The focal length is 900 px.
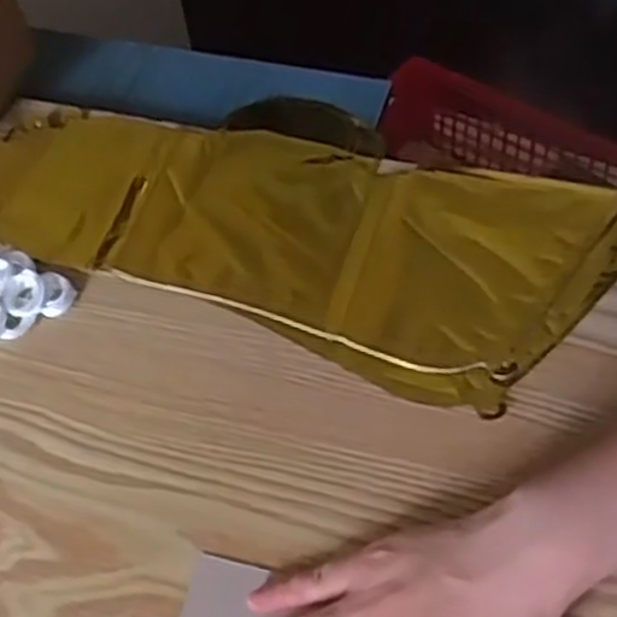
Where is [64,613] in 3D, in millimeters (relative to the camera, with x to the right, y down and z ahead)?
(-115, 143, 436)

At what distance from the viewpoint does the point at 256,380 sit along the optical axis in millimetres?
502

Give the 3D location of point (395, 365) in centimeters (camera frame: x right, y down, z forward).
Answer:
(4.8, 3.1, 49.8)

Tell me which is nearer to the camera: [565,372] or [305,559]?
[305,559]

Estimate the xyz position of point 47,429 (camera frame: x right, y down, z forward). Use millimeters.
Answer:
(-142, 65, 495)

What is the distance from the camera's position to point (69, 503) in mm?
470

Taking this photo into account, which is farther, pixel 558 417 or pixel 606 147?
pixel 606 147

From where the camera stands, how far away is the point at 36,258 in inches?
21.97

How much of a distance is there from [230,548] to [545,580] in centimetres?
15.0

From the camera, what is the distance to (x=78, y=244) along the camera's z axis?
0.571 meters

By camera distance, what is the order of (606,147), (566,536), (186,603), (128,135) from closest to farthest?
1. (566,536)
2. (186,603)
3. (128,135)
4. (606,147)

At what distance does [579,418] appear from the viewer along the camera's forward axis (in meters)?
0.473

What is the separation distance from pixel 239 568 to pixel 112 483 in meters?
0.083

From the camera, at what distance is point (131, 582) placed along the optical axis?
1.451ft

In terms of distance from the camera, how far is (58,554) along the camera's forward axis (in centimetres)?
45.4

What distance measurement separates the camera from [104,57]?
70.5 cm

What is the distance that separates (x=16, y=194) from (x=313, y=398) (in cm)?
25.6

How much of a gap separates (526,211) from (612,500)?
21.2cm

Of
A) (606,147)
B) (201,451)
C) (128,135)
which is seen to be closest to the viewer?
(201,451)

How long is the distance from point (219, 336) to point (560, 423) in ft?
0.633

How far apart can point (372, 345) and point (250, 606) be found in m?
0.156

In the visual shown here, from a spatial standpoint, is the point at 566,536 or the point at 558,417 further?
the point at 558,417

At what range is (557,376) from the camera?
487mm
